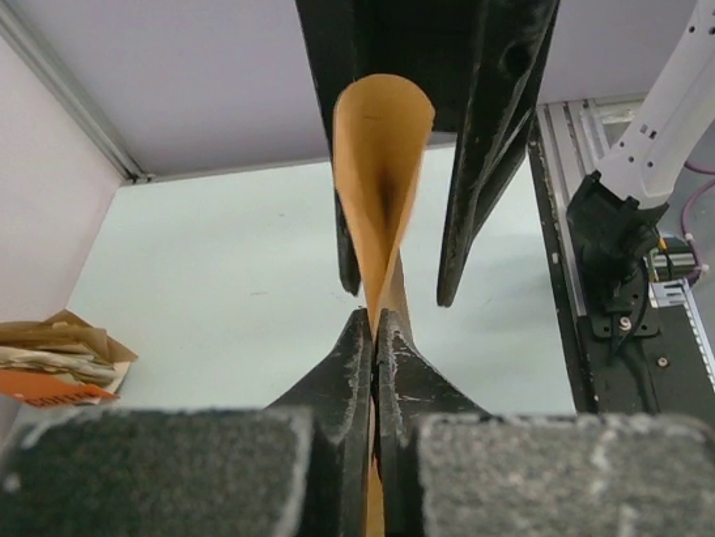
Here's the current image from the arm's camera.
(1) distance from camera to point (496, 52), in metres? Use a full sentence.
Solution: The depth of point (496, 52) is 0.140 m.
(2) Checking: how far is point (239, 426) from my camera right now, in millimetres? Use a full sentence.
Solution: Seen from the camera, point (239, 426) lies at a depth of 35 mm.
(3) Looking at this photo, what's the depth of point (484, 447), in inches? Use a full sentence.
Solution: The distance from the camera to point (484, 447) is 1.3 in.
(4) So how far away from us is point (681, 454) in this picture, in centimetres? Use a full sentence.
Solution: The camera is separated from point (681, 454) by 3.2 cm.
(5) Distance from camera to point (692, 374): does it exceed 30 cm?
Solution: yes
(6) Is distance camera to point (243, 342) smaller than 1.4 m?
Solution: yes
